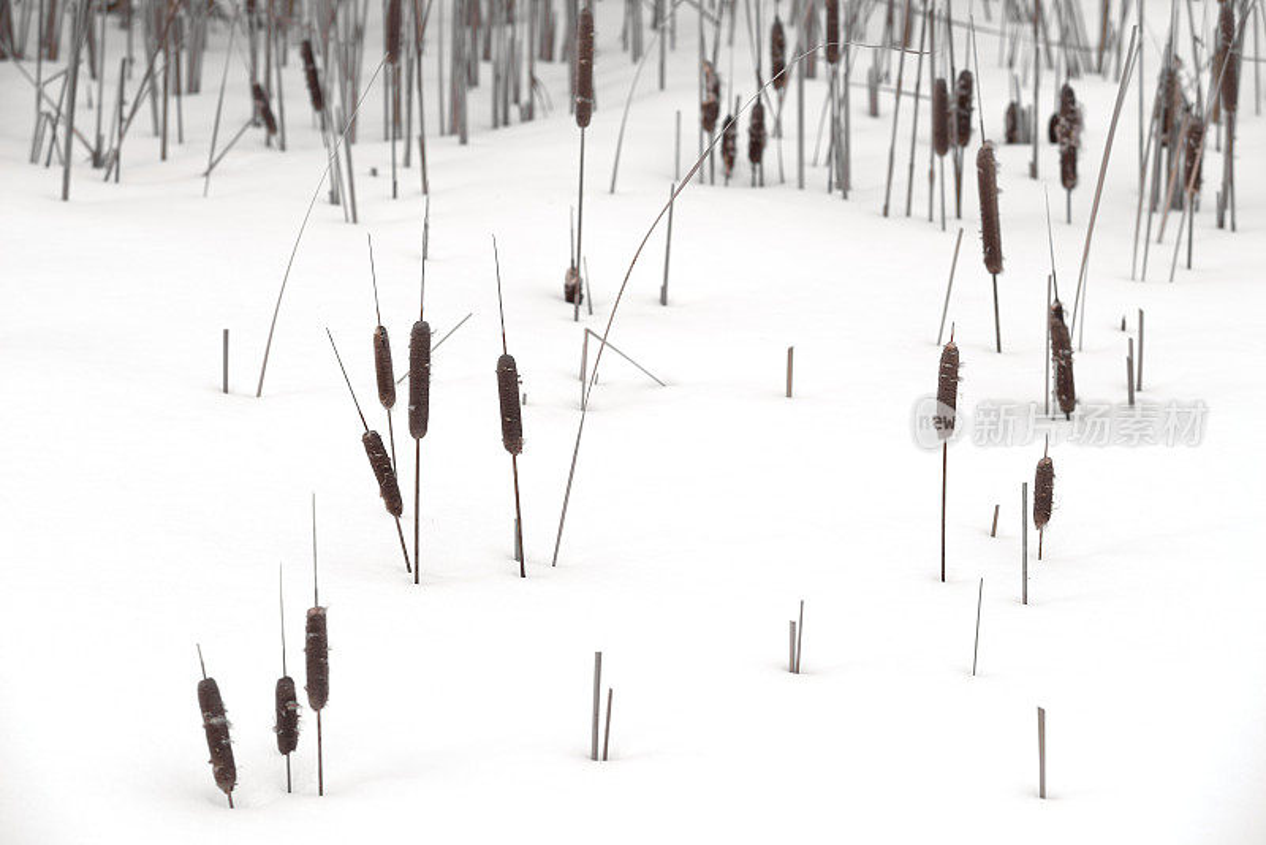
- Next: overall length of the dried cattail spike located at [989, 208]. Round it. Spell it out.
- Eighteen centimetres
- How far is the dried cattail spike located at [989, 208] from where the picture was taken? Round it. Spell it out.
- Three hundred four centimetres
